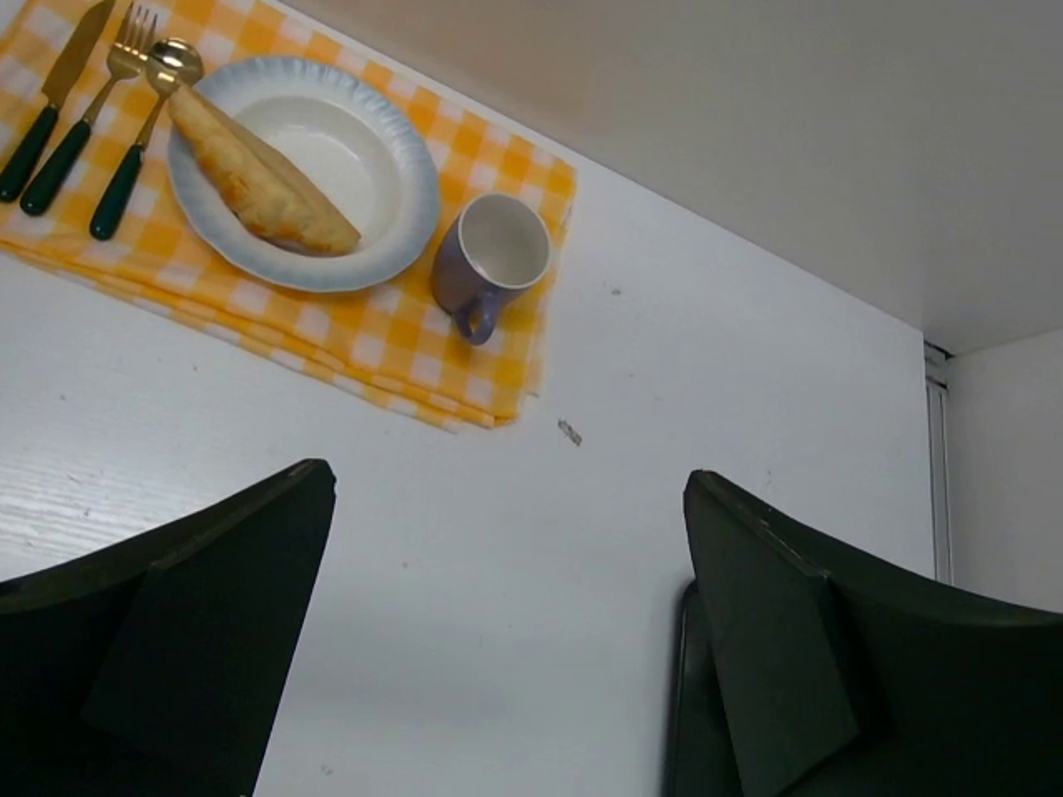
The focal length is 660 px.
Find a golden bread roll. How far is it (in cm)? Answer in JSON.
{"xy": [274, 200], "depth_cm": 46.3}
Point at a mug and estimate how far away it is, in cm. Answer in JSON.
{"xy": [492, 256], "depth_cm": 58.3}
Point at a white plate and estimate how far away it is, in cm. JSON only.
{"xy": [338, 128], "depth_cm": 55.8}
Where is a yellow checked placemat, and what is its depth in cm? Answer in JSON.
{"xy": [382, 341], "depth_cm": 54.7}
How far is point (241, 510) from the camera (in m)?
0.108
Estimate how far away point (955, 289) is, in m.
0.831
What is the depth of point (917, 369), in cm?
91.8
